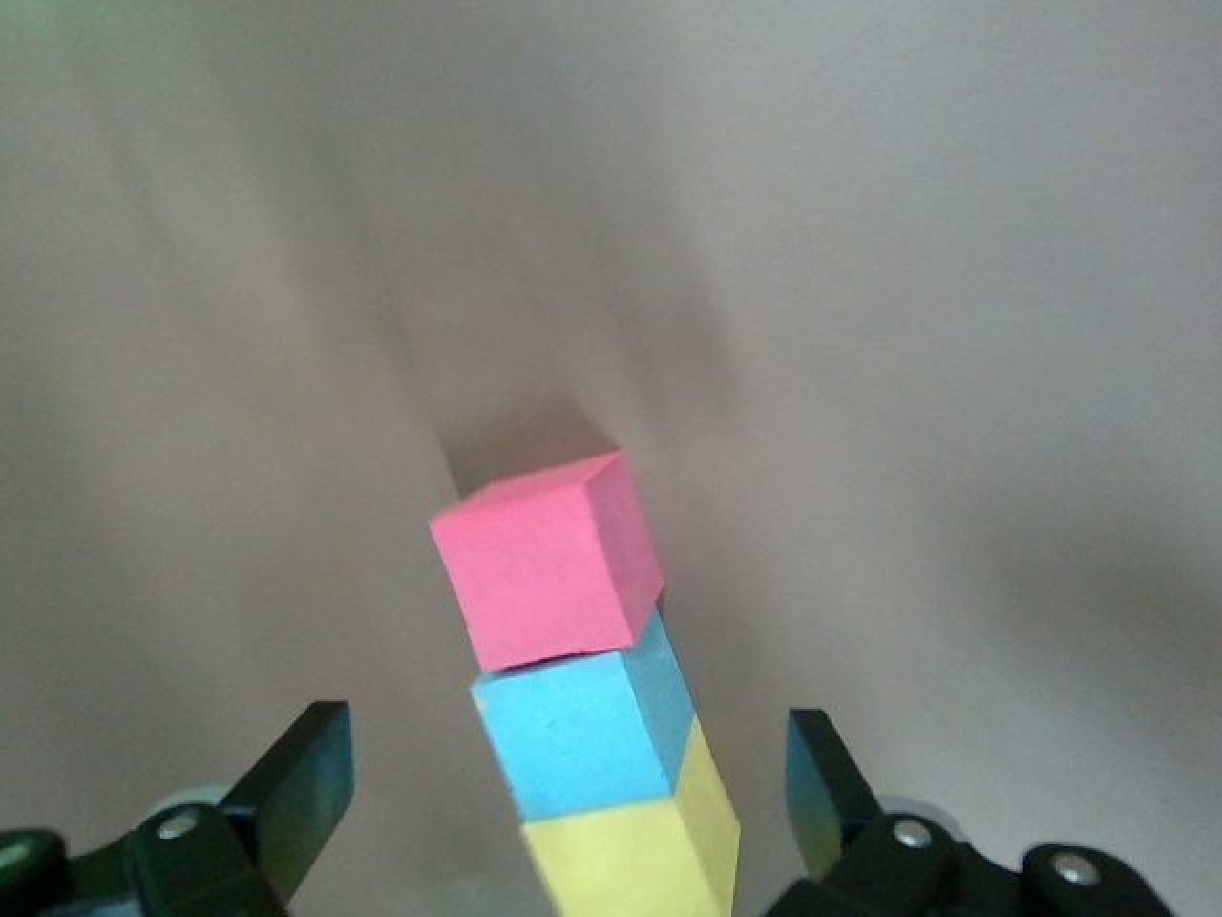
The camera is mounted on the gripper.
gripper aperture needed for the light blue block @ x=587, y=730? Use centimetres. The light blue block @ x=587, y=730: about 8.1cm.
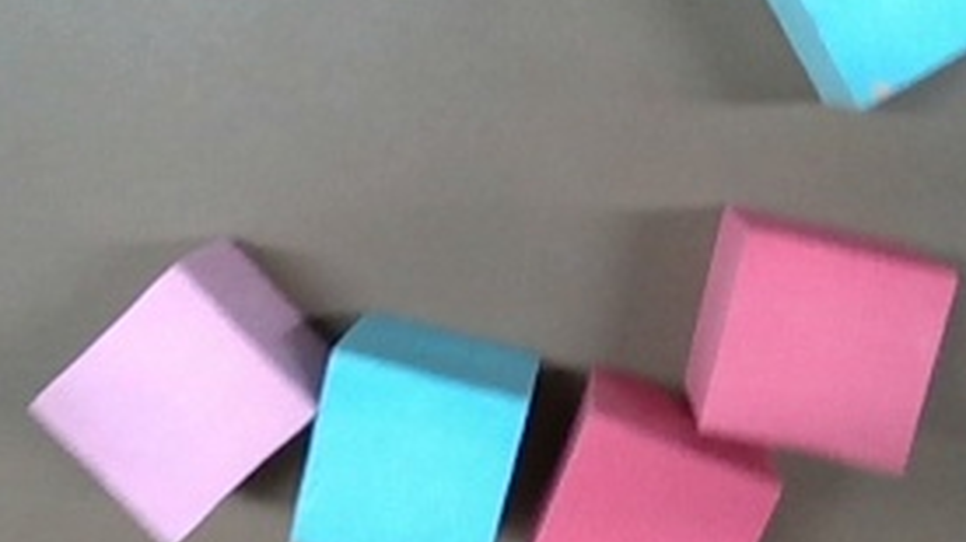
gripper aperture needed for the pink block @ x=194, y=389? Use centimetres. The pink block @ x=194, y=389: about 7.9cm.
